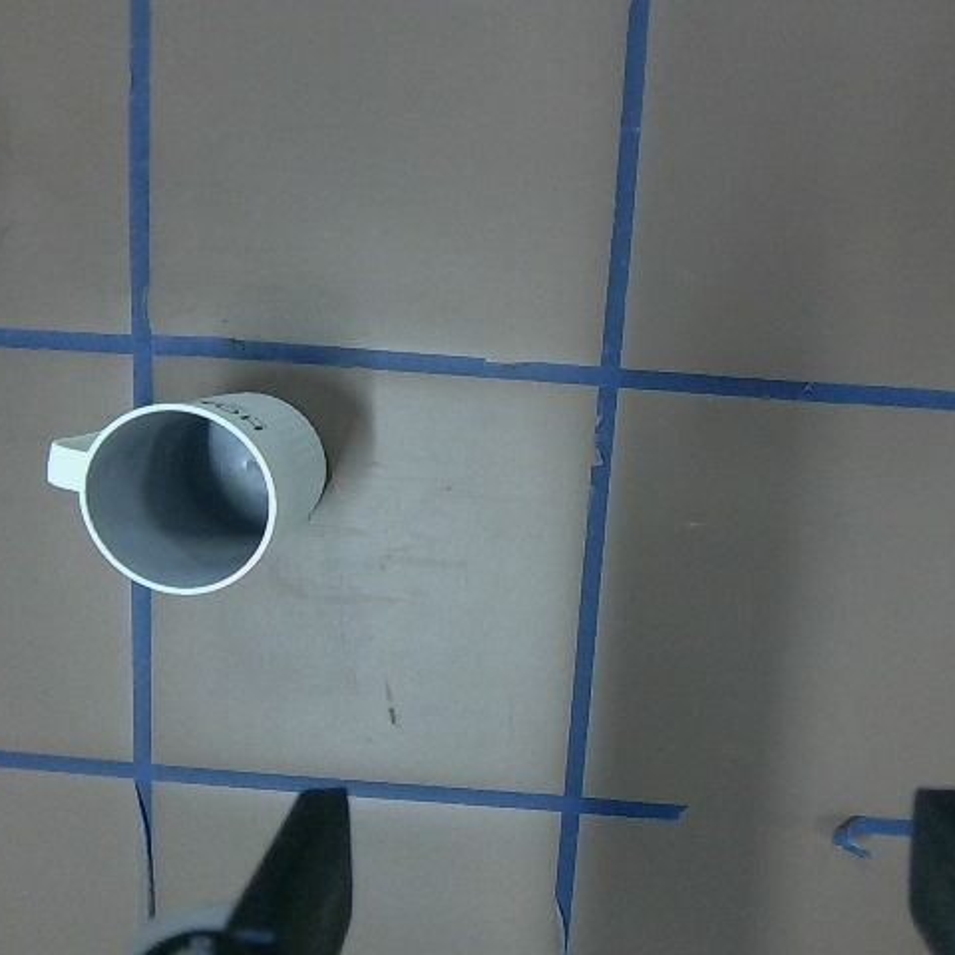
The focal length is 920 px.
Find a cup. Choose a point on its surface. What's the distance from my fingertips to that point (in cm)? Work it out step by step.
Where the fingertips would meet: pixel (623, 811), depth ≈ 16.0 cm
Cup: pixel (186, 486), depth ≈ 47.0 cm
Ahead = object depth - fingertip depth = 47.0 - 16.0 = 31.0 cm
Right of the fingertips ≈ -20.1 cm
Down from the fingertips ≈ -5.3 cm
Distance = √(ahead² + right² + down²) = √(31.0² + (-20.1)² + (-5.3)²) = 37.3 cm
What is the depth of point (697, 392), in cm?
47.1
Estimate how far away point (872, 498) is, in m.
0.48
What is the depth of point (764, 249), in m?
0.46
